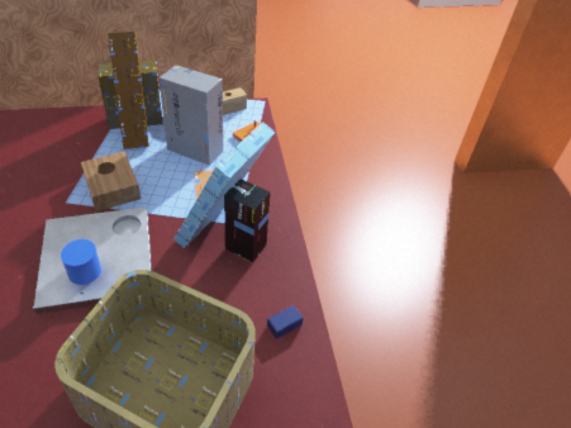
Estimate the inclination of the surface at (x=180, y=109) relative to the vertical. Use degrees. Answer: 0°.
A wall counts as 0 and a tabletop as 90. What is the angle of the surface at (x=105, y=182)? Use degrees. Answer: 90°.
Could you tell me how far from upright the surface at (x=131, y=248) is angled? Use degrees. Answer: 90°.
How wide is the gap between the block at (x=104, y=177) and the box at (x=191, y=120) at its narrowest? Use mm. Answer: 90 mm.
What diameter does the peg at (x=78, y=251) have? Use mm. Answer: 52 mm.
